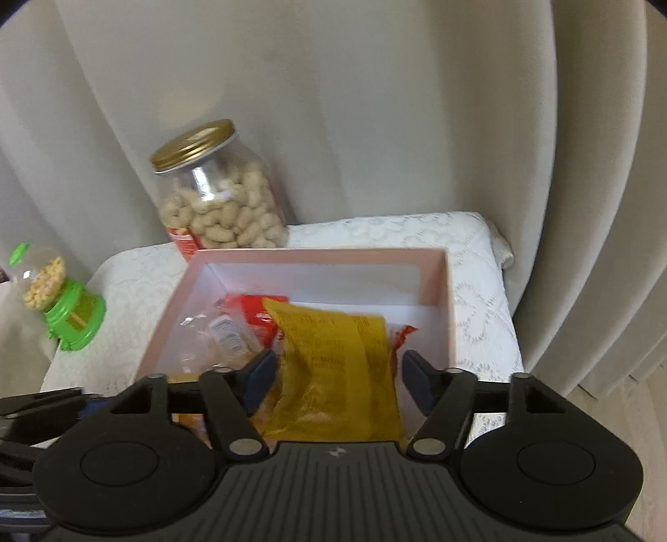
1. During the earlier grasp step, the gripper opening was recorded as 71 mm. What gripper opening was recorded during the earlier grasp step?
The recorded gripper opening was 71 mm.
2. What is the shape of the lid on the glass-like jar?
Round and flat-topped
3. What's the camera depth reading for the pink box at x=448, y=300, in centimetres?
16.6
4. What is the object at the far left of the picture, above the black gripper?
It is a small green dispenser with a clear globe holding pale yellow pieces.
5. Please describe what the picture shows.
A black gripper is positioned before an open pink box containing snack packets, with a jar of nuts and a small green dispenser on a white-covered surface in front of pale curtains.
